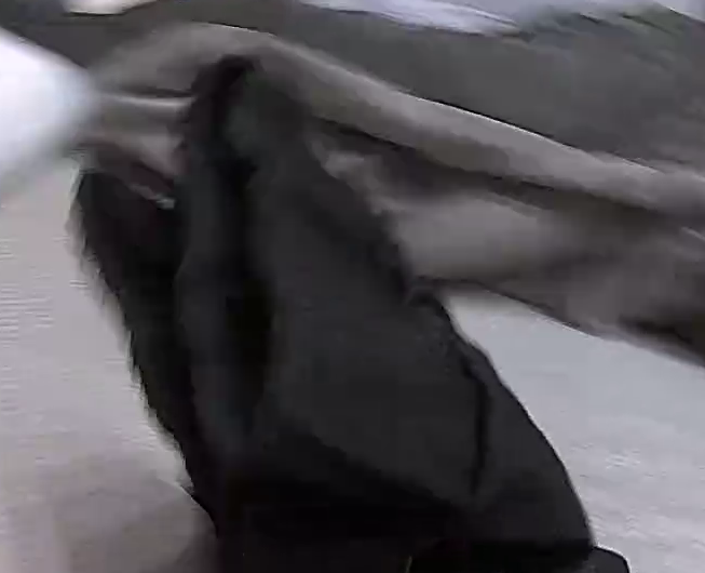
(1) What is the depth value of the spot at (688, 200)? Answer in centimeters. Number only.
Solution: 65.0
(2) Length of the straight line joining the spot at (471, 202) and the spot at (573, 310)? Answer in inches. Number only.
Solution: 7.3
